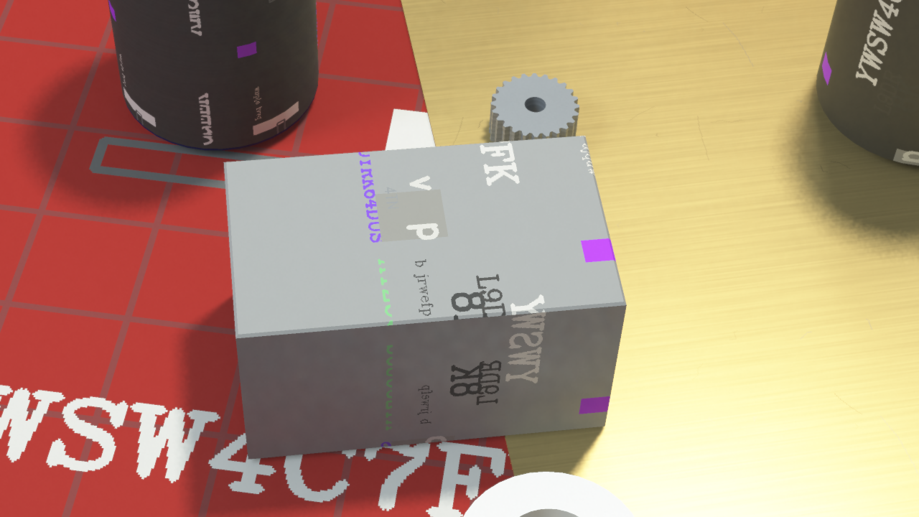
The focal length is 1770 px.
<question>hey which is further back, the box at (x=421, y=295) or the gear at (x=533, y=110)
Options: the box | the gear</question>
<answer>the gear</answer>
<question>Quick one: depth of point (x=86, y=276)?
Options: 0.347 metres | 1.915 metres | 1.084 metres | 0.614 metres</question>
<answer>0.614 metres</answer>
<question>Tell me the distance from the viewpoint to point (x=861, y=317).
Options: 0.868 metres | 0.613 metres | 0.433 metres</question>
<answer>0.613 metres</answer>
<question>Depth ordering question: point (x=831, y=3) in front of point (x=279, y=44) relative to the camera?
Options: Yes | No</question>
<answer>No</answer>
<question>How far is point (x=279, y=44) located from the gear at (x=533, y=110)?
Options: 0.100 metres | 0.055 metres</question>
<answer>0.100 metres</answer>
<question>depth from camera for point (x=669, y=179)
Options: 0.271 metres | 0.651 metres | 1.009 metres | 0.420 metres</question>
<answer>0.651 metres</answer>
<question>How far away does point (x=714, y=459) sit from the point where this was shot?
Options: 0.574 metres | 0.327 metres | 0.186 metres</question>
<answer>0.574 metres</answer>
